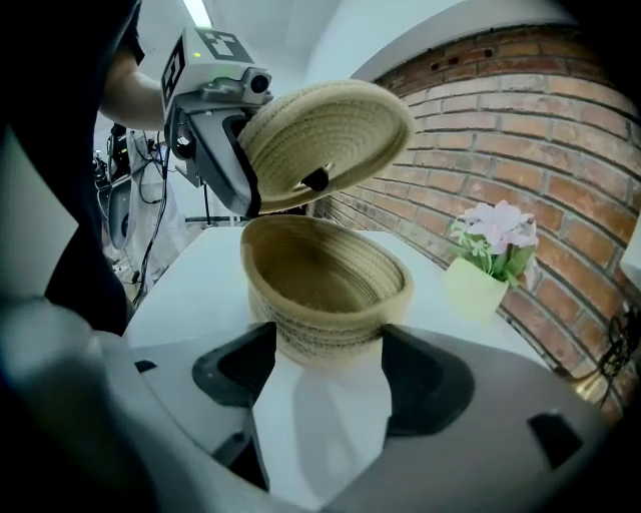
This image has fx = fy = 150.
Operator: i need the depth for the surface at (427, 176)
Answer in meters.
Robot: 0.374 m
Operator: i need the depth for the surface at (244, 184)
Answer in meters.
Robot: 0.097 m
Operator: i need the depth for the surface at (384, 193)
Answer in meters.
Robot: 0.567 m
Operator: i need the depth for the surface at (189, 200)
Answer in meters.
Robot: 2.126 m
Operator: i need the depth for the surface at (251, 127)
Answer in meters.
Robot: 0.092 m
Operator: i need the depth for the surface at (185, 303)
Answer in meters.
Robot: 0.163 m
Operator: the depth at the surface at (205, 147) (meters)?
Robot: 0.086 m
